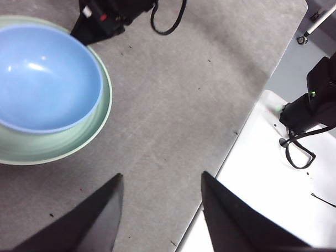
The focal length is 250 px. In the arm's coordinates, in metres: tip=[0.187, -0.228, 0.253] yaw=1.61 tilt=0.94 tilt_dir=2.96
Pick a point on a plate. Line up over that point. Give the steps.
Plate: pixel (55, 147)
Where the gripper would land: (111, 237)
Offset right in the image ≈ -0.081 m
Offset up in the image ≈ 0.089 m
Image right, in the arm's axes = (cos(yaw), sin(yaw)) = (cos(1.61), sin(1.61)) = (-0.039, 0.999)
Image up, in the arm's axes = (-sin(yaw), cos(yaw)) = (-0.999, -0.039)
Move = offset right * image right + offset up * image up = -0.081 * (-0.039, 0.999) + 0.089 * (-0.999, -0.039) = (-0.086, -0.084) m
Target = tip + move = (0.187, -0.228) + (-0.086, -0.084) = (0.101, -0.312) m
Length of the move = sqrt((-0.086)^2 + (-0.084)^2) = 0.120 m
Lined up to begin with (within 0.02 m)? 0.120 >= 0.02, so no
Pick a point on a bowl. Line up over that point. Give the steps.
Bowl: pixel (38, 75)
Where the gripper would land: (111, 237)
Offset right in the image ≈ -0.117 m
Offset up in the image ≈ 0.177 m
Image right, in the arm's axes = (cos(yaw), sin(yaw)) = (cos(1.61), sin(1.61)) = (-0.039, 0.999)
Image up, in the arm's axes = (-sin(yaw), cos(yaw)) = (-0.999, -0.039)
Move = offset right * image right + offset up * image up = -0.117 * (-0.039, 0.999) + 0.177 * (-0.999, -0.039) = (-0.172, -0.124) m
Target = tip + move = (0.187, -0.228) + (-0.172, -0.124) = (0.015, -0.352) m
Length of the move = sqrt((-0.172)^2 + (-0.124)^2) = 0.212 m
Lined up to begin with (within 0.02 m)? 0.212 >= 0.02, so no
